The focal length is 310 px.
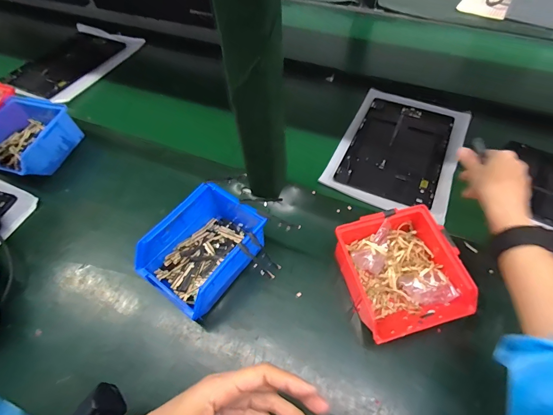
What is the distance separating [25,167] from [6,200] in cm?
6.6

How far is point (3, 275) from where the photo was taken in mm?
426

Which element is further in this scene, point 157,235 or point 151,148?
point 151,148

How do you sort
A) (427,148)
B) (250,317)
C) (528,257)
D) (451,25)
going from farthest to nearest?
(451,25) → (427,148) → (250,317) → (528,257)

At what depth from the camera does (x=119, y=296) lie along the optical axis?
0.413 m

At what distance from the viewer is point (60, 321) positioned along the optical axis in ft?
1.330

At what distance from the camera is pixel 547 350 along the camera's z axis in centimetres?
22.3

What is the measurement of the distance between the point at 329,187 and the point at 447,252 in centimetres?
19.6

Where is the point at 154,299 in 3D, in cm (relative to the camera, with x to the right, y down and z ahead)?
(-15.5, 11.7, 40.6)

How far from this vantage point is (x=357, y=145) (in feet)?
1.762

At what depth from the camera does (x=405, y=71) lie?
38.70 inches

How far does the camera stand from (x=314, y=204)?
0.466 meters

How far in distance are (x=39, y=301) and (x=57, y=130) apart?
10.62 inches

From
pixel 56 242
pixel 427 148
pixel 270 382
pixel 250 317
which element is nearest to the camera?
pixel 270 382

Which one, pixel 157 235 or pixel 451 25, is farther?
pixel 451 25

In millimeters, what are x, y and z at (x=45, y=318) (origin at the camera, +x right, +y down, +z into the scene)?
(-291, 141, 409)

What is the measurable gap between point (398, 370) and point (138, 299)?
0.327 metres

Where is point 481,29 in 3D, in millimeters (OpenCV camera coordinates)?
(562, -487, 821)

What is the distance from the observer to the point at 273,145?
1.338 feet

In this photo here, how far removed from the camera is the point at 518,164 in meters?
0.363

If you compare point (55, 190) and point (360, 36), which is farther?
point (360, 36)

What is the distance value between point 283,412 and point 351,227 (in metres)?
0.202

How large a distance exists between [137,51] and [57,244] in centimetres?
51.8
